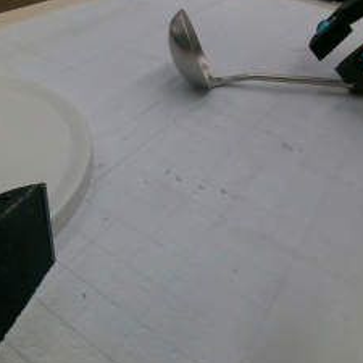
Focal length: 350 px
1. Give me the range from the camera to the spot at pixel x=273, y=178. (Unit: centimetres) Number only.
23.7
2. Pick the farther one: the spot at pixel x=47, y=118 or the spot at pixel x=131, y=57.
spot at pixel x=131, y=57
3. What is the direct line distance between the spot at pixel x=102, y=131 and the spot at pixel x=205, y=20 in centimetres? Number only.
27.8
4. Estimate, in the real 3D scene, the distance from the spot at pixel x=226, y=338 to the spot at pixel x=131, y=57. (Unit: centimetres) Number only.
29.0
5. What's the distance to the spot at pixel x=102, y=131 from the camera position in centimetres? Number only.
25.9
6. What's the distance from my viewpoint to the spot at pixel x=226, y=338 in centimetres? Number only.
15.6
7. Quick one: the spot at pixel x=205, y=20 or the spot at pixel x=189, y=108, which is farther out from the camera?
spot at pixel x=205, y=20
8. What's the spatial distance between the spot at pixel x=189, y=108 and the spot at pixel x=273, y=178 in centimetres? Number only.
9.8
